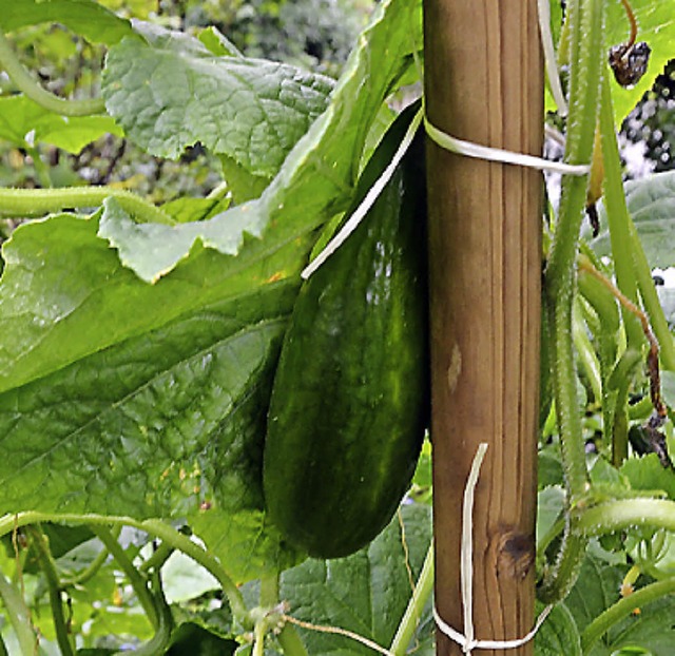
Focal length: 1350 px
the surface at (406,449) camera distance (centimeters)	63
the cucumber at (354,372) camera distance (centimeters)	61
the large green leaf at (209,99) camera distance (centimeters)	64
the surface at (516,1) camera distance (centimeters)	56
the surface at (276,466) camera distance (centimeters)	65
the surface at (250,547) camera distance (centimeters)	72
